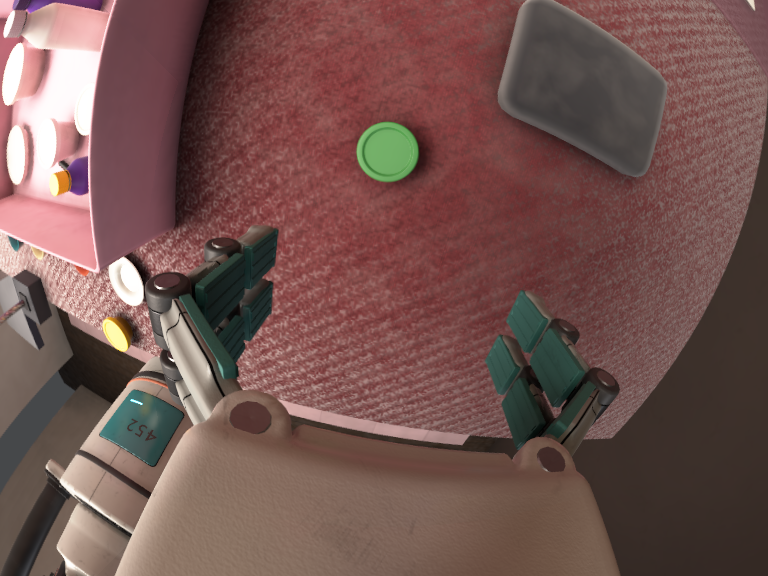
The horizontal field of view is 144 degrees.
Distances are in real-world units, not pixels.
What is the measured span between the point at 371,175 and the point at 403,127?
0.168 feet

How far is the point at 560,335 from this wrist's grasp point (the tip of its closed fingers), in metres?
0.080

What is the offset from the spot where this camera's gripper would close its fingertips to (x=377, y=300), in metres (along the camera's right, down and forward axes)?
(-0.012, 0.007, 0.190)

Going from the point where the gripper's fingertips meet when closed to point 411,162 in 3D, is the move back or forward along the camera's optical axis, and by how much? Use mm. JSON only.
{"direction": "forward", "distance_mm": 100}

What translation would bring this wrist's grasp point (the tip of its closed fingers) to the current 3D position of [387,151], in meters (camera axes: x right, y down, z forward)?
(-0.001, -0.126, 0.099)

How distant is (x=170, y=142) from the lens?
241 mm

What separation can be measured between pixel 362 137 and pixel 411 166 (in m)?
0.050

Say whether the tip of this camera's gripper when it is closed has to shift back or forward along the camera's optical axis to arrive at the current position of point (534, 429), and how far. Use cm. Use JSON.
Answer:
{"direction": "back", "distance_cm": 4.6}

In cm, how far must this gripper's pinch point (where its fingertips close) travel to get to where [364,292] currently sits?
18.7

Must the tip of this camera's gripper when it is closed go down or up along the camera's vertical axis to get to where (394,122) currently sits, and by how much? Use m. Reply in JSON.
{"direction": "up", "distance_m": 0.148}

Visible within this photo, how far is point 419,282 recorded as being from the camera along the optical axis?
0.326 m

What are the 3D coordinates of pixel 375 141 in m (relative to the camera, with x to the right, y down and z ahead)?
(-0.007, -0.127, 0.243)

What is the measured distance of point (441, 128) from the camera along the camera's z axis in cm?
25.3

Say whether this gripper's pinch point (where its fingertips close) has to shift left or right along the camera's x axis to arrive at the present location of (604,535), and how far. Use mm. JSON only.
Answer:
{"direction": "right", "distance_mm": 38}

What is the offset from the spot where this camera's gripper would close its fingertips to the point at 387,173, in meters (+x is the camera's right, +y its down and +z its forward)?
(-0.001, -0.108, 0.108)

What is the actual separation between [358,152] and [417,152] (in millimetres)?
51

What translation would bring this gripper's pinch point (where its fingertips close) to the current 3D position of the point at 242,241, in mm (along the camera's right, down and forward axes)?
(-60, -25, -38)

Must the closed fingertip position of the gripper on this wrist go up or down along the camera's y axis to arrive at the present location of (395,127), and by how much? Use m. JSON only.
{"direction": "up", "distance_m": 0.144}

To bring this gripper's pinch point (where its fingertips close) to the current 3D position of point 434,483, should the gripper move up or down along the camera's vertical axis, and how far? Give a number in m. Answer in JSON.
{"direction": "down", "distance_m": 0.026}

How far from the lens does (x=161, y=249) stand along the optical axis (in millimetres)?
319
